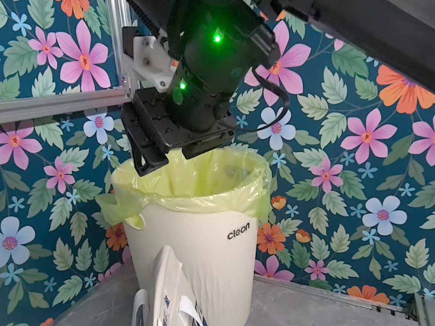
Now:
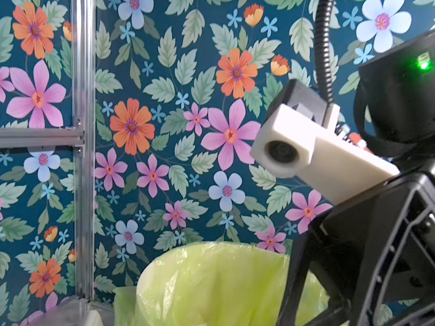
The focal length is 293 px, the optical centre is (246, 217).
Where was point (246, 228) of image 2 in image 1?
[300, 165]
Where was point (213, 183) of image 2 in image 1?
[260, 121]
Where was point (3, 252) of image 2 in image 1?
[81, 212]
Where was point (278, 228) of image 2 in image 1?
[333, 160]
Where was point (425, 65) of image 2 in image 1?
moved
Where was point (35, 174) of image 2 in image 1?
[94, 137]
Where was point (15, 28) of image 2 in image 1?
out of view
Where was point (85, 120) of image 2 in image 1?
[129, 77]
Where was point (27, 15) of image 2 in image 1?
out of view
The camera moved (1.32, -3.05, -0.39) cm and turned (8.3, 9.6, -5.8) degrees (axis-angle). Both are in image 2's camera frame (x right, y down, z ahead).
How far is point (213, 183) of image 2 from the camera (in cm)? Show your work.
Same point in image 1: (260, 121)
Lens distortion: small, but non-square pixels can throw off triangulation
Depth by eye: about 69.1 cm
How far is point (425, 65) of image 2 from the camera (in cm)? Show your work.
Same point in image 1: it moved, so can't triangulate
Depth by eye: about 19.1 cm
